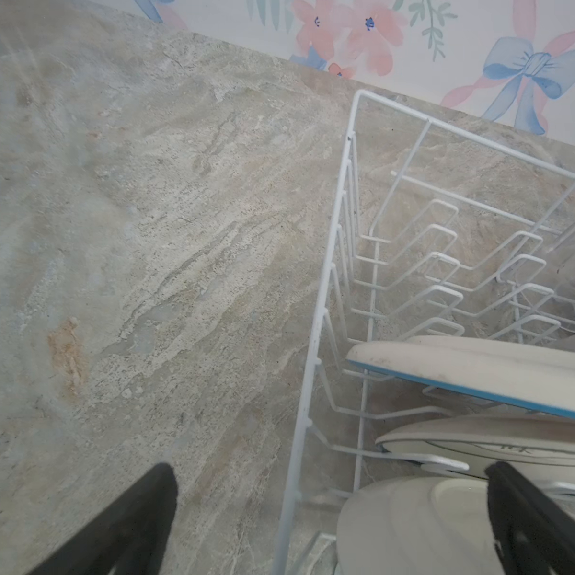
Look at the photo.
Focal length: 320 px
Which half of the picture would contain the part of the dish rack @ (424,254), right or left, after a flip that keeps the left and right edges where they are? right
Which half of the photo should I crop off to keep the part of the dish rack @ (424,254), left or right? left
